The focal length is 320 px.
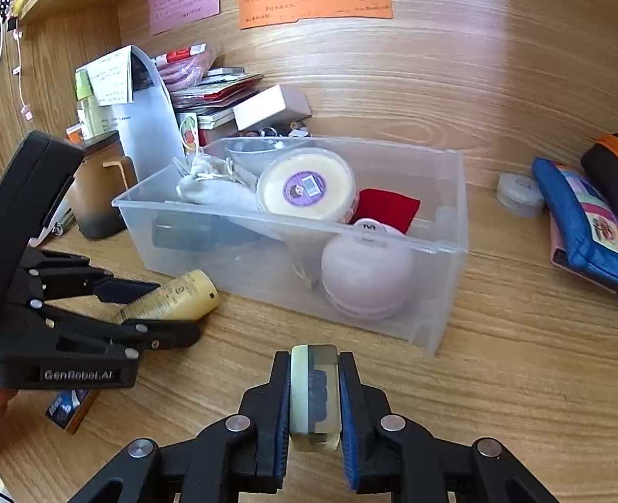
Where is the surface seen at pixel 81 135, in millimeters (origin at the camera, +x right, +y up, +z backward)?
(-362, 198, -389)

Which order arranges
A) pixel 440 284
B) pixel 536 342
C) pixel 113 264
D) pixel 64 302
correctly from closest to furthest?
1. pixel 440 284
2. pixel 536 342
3. pixel 64 302
4. pixel 113 264

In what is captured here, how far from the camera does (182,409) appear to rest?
0.15 m

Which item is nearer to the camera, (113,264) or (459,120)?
(113,264)

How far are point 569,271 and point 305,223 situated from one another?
0.26 metres

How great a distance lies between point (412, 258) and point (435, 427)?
8.8 centimetres

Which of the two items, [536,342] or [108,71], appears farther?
[108,71]

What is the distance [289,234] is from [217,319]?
0.288 ft

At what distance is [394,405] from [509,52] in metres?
0.38

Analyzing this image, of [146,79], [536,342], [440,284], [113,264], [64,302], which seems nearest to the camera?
[440,284]

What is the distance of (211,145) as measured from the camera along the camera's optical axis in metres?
0.32

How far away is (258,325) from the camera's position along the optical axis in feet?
0.67

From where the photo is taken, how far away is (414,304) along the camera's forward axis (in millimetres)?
160

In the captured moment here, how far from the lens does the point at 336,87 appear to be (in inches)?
14.67

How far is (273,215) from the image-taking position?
0.553 feet

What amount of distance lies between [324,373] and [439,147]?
1.153 ft

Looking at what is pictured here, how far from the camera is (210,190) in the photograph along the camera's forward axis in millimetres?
235

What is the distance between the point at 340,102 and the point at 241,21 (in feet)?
0.63

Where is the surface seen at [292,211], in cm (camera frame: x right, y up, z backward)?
(-1.1, 2.6, -20.0)

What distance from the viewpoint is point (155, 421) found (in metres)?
0.14

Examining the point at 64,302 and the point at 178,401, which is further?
the point at 64,302

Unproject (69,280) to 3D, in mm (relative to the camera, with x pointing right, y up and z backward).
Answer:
(-158, -14, -165)

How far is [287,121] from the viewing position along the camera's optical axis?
0.38m
